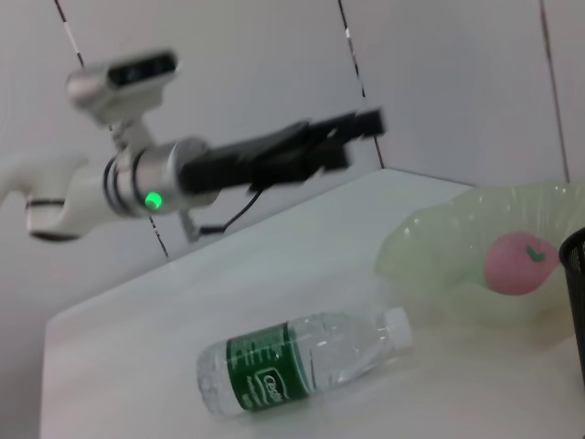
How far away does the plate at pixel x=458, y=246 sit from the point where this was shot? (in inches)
22.5 in

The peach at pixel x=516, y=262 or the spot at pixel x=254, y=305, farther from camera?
the spot at pixel x=254, y=305

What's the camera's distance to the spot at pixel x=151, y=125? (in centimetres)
82.5 cm

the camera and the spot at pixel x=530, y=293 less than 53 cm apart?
yes

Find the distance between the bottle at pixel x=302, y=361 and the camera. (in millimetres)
436 mm

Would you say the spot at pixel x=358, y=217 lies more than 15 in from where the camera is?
yes

